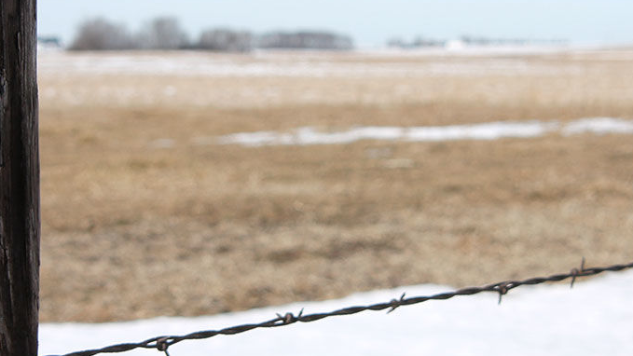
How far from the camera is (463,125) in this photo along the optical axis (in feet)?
70.7

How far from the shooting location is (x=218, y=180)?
1318 cm

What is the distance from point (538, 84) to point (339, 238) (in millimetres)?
34656

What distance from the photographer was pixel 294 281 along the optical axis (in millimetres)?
7585

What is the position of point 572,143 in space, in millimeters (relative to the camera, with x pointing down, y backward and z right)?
(-687, -17413, 5067)

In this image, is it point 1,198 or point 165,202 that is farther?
point 165,202

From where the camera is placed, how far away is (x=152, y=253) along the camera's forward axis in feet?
28.5

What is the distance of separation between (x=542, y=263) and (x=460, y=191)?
3.76 meters

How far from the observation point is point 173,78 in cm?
5094

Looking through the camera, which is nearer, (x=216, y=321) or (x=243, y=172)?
(x=216, y=321)

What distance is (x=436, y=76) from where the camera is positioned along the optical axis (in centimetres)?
5305

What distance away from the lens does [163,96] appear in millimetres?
35701

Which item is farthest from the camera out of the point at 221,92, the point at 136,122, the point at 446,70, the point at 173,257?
the point at 446,70

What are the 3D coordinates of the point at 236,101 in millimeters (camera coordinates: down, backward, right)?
(-2830, -32350, -2956)

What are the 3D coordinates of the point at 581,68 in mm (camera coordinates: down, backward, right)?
(-8548, -69140, 20704)

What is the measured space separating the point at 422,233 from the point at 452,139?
9356 mm

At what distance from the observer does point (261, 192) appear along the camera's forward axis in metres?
12.0

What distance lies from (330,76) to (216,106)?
24915 mm

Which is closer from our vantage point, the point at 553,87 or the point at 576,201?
the point at 576,201

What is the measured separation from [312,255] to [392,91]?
93.5 ft

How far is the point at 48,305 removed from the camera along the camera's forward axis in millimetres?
6888

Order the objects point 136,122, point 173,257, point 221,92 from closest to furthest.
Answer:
point 173,257
point 136,122
point 221,92

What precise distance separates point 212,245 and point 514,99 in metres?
23.4
